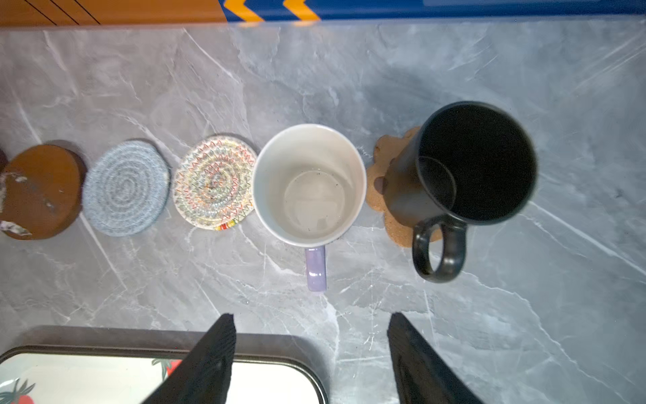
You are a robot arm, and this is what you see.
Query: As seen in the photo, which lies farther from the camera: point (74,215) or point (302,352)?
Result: Point (74,215).
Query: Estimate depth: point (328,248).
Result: 24.9 cm.
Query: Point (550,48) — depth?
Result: 27.6 cm.
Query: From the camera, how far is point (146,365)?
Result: 23.3 cm.
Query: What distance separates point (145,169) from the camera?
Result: 27.2 cm.
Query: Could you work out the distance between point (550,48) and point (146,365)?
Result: 56.9 cm.
